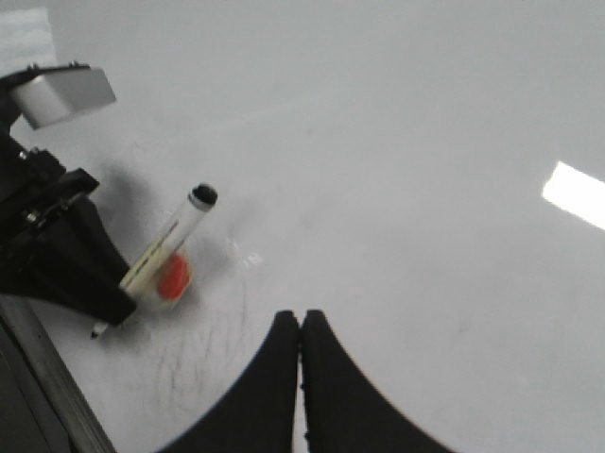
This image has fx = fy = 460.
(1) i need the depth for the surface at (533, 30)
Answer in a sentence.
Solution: The range from the camera to the surface at (533, 30) is 294 mm.
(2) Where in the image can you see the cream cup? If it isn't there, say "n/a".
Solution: n/a
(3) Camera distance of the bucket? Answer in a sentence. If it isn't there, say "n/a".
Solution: n/a
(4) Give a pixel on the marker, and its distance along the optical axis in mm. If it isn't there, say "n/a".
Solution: (165, 249), 284 mm
